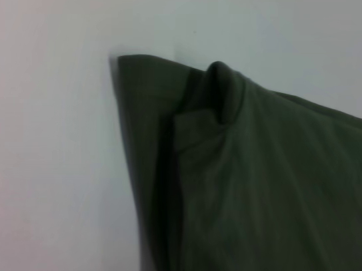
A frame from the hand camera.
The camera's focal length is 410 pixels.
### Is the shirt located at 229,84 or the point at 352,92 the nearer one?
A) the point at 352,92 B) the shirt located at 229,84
B)

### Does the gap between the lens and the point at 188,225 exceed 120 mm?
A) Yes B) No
A)

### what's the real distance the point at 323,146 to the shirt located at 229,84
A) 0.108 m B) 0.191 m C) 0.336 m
A)

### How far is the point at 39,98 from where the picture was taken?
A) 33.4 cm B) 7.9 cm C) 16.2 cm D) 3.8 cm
C)

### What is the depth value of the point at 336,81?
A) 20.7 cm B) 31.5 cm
B)

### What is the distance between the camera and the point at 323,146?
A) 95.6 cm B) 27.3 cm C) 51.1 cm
B)

